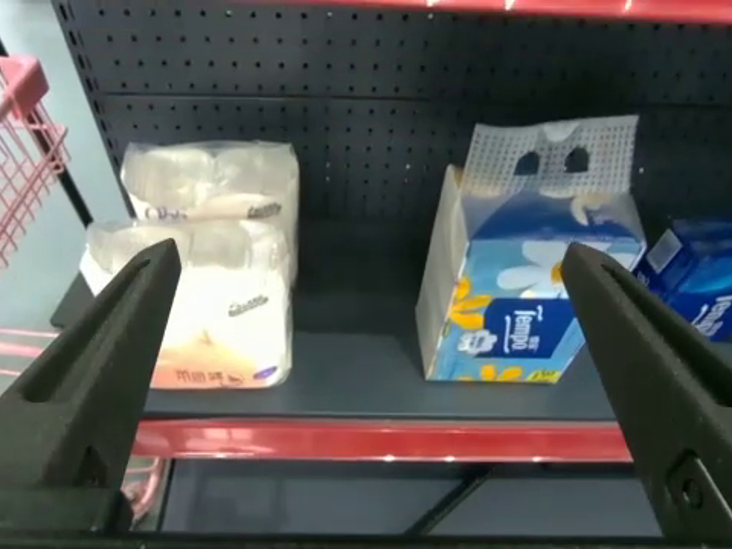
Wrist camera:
Which is more close to camera, the white tissue packs seen at (211,282) or the spot at pixel (288,67)?
=> The white tissue packs seen at (211,282).
I'm trying to figure out how much farther back the spot at pixel (232,487) is than the spot at pixel (162,124). Any idea?
=> 0.232 m.
need distance the spot at pixel (162,124) to the white tissue packs seen at (211,282)
=> 0.267 m.
closer one? the spot at pixel (324,43) / the spot at pixel (192,484)
=> The spot at pixel (324,43).
Tell me how far into the scene the spot at pixel (226,354) sits, measured from the camera.
=> 0.432 m.
